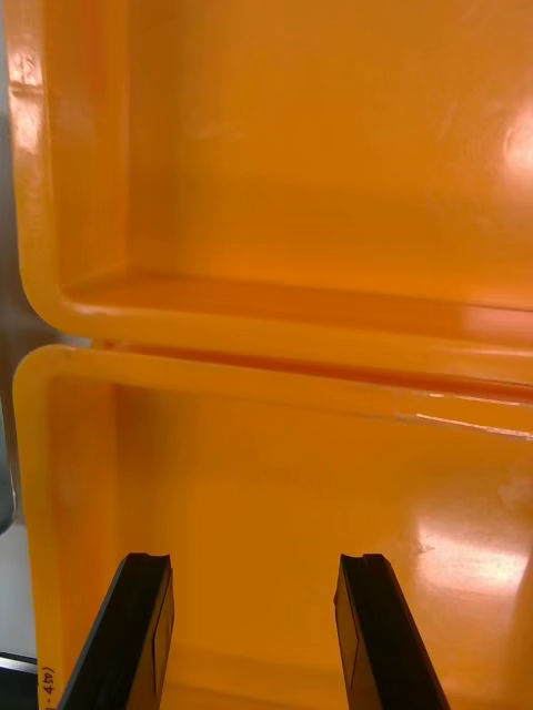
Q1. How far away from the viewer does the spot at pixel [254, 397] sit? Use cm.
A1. approximately 18.4 cm

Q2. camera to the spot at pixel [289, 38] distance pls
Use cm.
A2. approximately 20.1 cm

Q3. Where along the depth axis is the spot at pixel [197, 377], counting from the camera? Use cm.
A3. approximately 18.5 cm

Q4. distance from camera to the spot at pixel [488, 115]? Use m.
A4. approximately 0.201 m

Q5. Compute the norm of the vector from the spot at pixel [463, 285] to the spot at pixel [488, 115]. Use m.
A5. approximately 0.079 m

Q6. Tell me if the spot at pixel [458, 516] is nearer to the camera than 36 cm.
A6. yes

